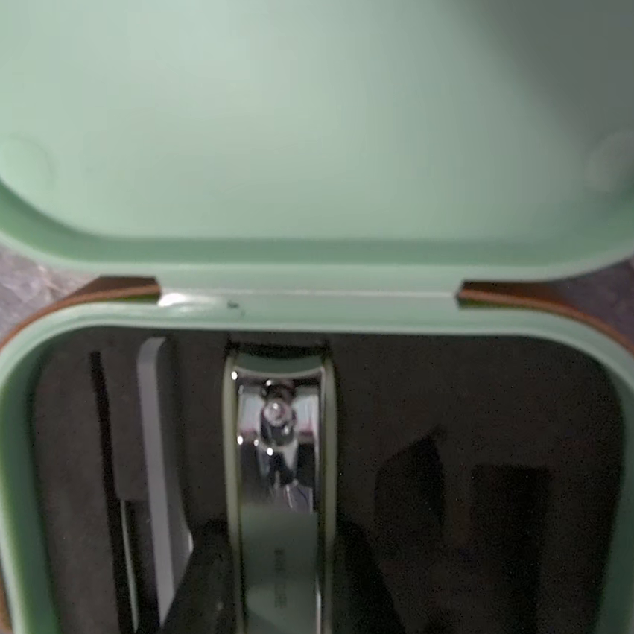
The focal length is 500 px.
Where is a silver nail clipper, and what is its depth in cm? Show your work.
Pixel: (280, 395)
Endpoints: (232, 544), (332, 544)
Apparent size = 332 − 232 = 100 px
Real size ≈ 1.7 cm
Depth = focal length × real size / apparent size = 500 × 1.7 / 100 = 8.5 cm
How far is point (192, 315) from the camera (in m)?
0.07
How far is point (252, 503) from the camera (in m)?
0.08
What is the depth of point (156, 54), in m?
0.06
